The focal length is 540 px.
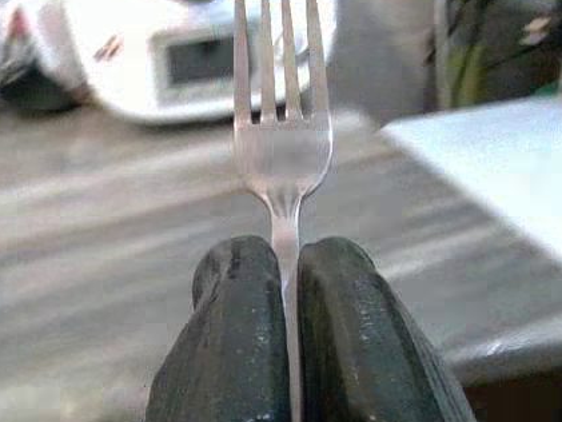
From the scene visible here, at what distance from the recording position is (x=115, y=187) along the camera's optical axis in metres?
0.443

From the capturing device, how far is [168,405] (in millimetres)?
60

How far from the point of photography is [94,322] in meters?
0.271

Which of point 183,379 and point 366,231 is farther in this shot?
point 366,231

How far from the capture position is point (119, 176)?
46.7 cm

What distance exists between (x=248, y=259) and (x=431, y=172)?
0.341 metres

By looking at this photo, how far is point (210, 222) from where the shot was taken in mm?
364

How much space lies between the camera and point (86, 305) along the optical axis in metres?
0.286

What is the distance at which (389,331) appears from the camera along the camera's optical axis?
0.068 metres

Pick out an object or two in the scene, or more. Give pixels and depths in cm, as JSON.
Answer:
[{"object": "silver fork", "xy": [282, 158], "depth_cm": 12.6}]

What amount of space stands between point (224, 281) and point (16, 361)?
0.212 metres

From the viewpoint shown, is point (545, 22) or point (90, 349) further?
point (545, 22)

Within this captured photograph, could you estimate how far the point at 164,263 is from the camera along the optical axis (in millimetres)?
319

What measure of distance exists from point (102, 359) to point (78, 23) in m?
0.452

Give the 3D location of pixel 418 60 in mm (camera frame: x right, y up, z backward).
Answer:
(224, 247, -927)

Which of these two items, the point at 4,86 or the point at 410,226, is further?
the point at 4,86

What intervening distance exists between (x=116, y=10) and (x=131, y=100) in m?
0.110

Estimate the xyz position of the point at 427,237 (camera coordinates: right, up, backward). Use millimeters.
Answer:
(83, -15, -319)
